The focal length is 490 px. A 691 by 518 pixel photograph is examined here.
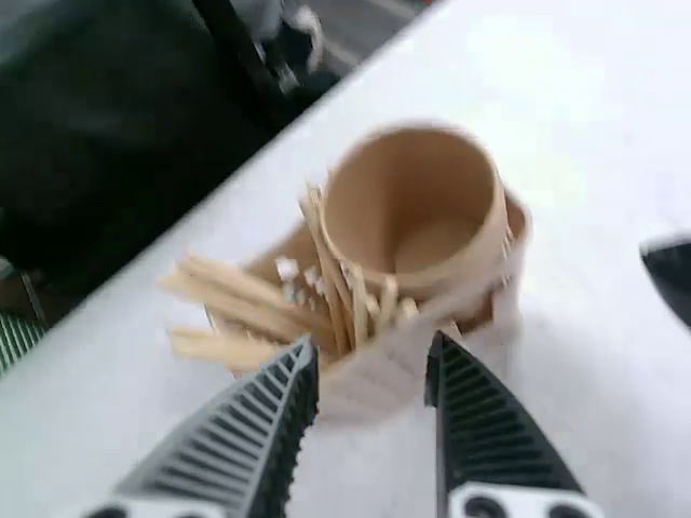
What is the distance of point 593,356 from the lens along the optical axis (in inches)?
12.30

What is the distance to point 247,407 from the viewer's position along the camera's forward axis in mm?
99

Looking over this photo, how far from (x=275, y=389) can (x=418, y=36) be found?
447 millimetres

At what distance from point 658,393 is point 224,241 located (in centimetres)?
34.9

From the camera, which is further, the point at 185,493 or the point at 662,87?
the point at 662,87

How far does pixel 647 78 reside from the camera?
1.245 ft

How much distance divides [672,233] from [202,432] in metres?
0.34

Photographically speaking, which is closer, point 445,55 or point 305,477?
point 305,477

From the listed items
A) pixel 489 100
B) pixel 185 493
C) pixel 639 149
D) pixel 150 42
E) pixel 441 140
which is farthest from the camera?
pixel 150 42

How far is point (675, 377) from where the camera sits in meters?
0.29

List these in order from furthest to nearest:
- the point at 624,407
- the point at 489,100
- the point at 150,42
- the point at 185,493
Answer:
the point at 150,42
the point at 489,100
the point at 624,407
the point at 185,493

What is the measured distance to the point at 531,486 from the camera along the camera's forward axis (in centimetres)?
7.8

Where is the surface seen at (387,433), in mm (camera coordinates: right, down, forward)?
(28, 118, 333)

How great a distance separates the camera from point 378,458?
32.9cm

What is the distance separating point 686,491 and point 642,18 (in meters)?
0.36

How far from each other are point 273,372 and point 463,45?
422mm

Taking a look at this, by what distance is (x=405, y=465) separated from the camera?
1.055 feet

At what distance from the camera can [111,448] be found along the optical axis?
1.302 ft

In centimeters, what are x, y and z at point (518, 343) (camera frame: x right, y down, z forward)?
(11.6, 5.6, 32.9)

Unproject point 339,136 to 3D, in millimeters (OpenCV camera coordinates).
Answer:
(-6, -115, 451)

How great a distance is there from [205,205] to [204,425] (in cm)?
40.1

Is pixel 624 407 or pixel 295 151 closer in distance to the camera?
pixel 624 407

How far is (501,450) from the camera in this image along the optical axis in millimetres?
87
